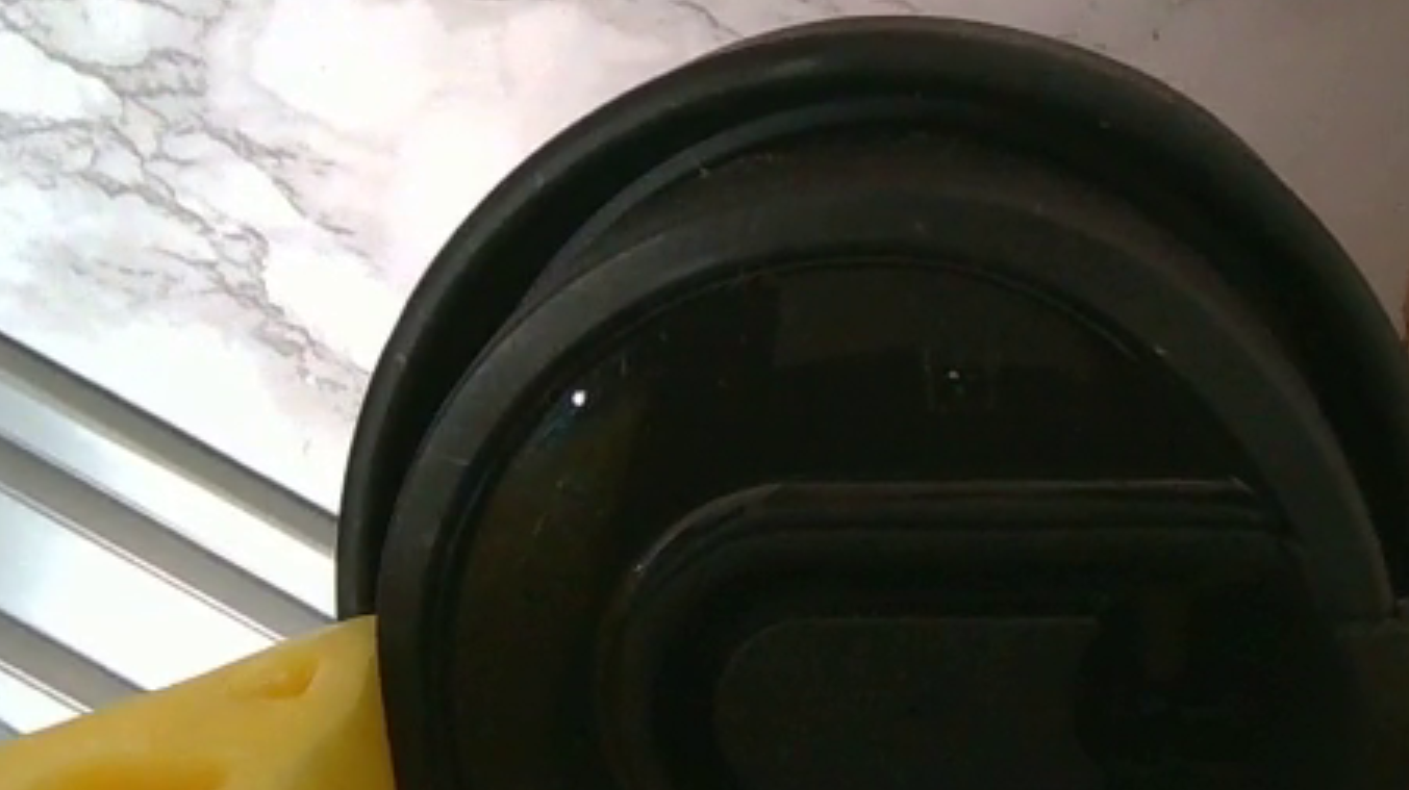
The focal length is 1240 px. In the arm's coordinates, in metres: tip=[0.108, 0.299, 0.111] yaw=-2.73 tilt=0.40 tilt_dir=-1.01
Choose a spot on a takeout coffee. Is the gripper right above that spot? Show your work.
Takeout coffee: at (901, 560)
Where the gripper would land: (874, 693)
Offset right in the picture ~ 0.002 m
Offset up in the picture ~ 0.014 m
Picture right, in the arm's axes = (cos(yaw), sin(yaw)) = (cos(-2.73), sin(-2.73)) = (-0.916, -0.400)
Picture up, in the arm's axes = (-sin(yaw), cos(yaw)) = (0.400, -0.916)
Move = offset right * picture right + offset up * picture up = 0.002 * (-0.916, -0.400) + 0.014 * (0.400, -0.916) = (0.004, -0.014) m
Goal = tip + move = (0.108, 0.299) + (0.004, -0.014) = (0.112, 0.285) m
Length of the move = sqrt(0.004**2 + (-0.014)**2) = 0.015 m
Lined up (within 0.02 m)? 0.015 < 0.02, so yes
